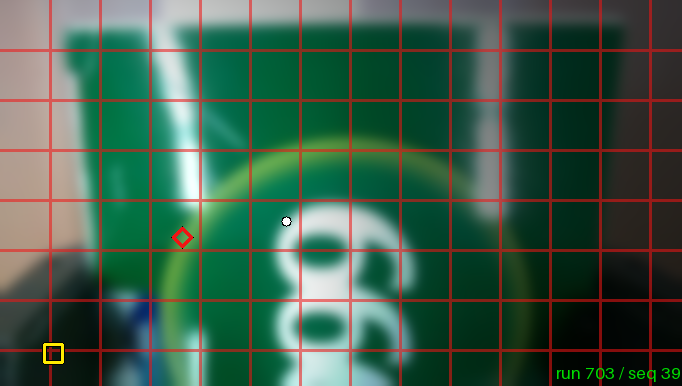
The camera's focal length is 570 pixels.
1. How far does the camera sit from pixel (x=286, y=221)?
79 mm
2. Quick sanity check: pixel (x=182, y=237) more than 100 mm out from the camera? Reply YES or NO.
NO
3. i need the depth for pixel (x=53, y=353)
69 mm
